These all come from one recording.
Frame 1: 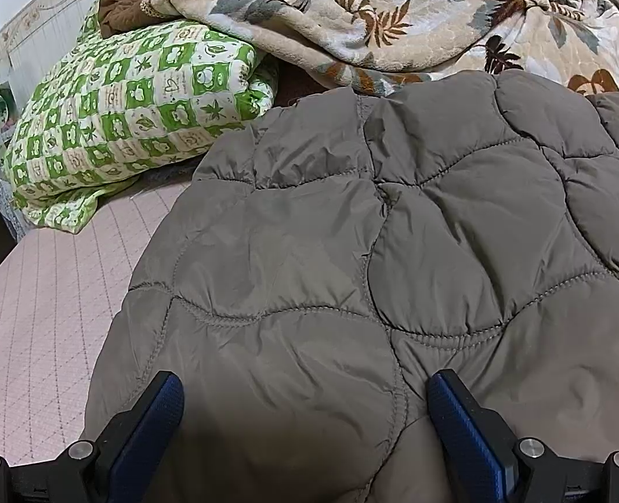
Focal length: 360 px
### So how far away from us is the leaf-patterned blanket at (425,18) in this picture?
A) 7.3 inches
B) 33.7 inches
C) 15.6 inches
C

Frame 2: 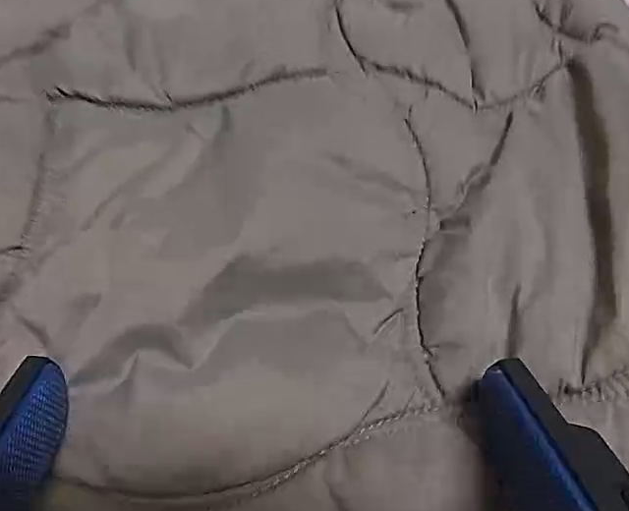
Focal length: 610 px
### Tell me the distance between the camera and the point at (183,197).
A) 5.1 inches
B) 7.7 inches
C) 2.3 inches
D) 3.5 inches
A

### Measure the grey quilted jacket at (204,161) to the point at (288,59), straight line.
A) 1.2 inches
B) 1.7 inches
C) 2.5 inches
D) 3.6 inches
B

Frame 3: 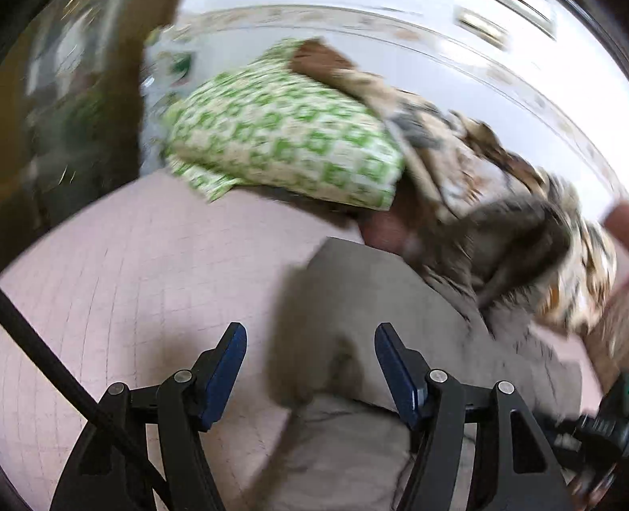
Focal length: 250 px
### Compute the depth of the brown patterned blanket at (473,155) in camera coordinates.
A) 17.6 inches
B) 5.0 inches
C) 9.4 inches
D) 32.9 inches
A

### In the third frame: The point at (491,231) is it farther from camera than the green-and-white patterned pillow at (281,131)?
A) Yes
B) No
B

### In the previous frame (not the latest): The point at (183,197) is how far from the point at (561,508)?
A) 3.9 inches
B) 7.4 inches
A

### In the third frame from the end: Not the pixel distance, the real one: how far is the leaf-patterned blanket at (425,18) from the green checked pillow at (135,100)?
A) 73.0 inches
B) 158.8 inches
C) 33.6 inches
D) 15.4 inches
D

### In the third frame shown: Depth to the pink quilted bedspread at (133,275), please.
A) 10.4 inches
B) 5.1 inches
A

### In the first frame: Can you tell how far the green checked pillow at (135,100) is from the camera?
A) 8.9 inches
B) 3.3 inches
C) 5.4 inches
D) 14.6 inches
D

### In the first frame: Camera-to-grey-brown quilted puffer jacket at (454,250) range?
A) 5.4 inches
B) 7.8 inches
A

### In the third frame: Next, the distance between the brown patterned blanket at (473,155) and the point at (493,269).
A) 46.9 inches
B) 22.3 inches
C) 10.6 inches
C

